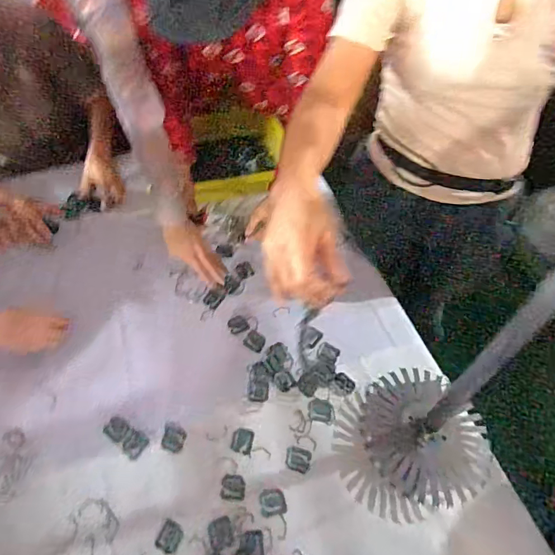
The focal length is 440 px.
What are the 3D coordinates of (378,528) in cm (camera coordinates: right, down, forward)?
(15.2, 38.1, 76.9)

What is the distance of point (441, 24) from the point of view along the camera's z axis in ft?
1.883

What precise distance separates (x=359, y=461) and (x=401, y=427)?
3.72 inches

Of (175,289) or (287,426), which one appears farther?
(175,289)

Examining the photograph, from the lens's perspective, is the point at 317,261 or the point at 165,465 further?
the point at 165,465

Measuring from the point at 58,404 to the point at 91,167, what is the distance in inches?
20.47

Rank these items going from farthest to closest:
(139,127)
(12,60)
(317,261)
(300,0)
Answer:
(12,60) > (139,127) > (300,0) > (317,261)

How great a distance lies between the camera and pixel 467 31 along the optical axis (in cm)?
57.4

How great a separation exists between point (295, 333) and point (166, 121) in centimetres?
50.9

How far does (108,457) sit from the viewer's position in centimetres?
79.0

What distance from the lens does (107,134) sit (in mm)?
985

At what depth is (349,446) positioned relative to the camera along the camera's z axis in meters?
0.818

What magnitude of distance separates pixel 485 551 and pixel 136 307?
723 mm

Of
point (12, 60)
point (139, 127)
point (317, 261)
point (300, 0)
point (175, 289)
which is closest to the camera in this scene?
point (317, 261)

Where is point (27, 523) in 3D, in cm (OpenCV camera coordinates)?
(-39.5, 37.7, 74.0)

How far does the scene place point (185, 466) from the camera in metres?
0.791

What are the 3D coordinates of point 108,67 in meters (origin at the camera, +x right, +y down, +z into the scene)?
(-0.334, -0.412, 0.799)

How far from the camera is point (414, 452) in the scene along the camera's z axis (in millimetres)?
763

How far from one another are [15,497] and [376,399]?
24.31 inches

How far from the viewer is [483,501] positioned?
2.676 ft

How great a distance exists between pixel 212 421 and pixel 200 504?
12.3cm

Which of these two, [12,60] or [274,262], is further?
[12,60]

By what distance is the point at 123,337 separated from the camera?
2.871 ft
